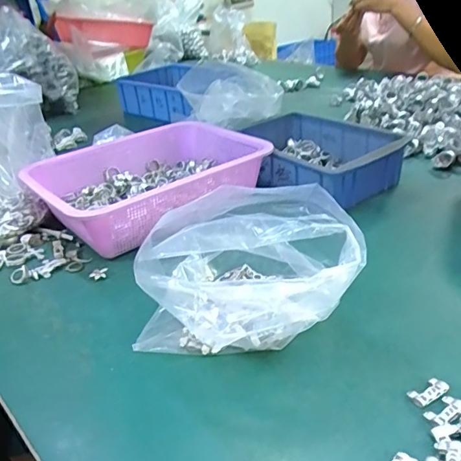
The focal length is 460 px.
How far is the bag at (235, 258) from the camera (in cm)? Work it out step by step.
Edges: (134, 260), (367, 260)
Real size ≈ 21.1 cm
Size in the image = 367 - 134 = 233 px
Distance = focal length · real size / size in the image = 460 · 21.1 / 233 = 41.7 cm
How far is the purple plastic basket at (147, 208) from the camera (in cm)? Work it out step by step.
Edges: (50, 211), (273, 149)
Real size ≈ 33.2 cm
Size in the image = √((273 - 50)² + (211 - 149)²) = 231 px
Distance = focal length · real size / size in the image = 460 · 33.2 / 231 = 66.1 cm
